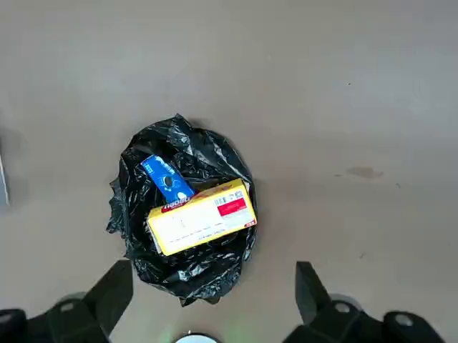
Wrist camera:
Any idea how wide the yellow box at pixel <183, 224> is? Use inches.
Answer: 3.8 inches.
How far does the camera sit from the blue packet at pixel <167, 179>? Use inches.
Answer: 21.8 inches.
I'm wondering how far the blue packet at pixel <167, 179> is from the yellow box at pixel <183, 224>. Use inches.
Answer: 3.8 inches.
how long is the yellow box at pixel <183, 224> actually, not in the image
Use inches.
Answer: 7.9 inches.
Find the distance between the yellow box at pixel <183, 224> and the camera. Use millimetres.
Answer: 546 millimetres.
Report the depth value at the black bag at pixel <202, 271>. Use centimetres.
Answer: 60.9 centimetres.
